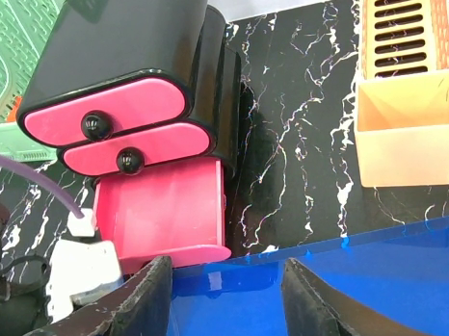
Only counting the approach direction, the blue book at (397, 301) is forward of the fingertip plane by 3.0 inches.
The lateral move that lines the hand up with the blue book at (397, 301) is 6.0 inches to the right.
